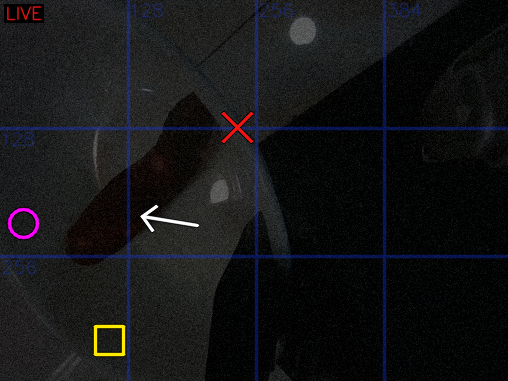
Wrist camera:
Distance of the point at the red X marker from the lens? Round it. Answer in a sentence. It's about 7 cm away.
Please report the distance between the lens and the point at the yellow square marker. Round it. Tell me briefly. About 15 cm.
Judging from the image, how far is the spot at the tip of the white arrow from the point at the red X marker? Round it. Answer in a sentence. They're about 8 cm apart.
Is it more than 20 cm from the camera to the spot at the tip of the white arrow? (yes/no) No
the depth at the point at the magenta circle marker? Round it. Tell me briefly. Roughly 15 cm.
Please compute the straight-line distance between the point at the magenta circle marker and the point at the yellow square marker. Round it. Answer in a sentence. It comes to 7 cm.
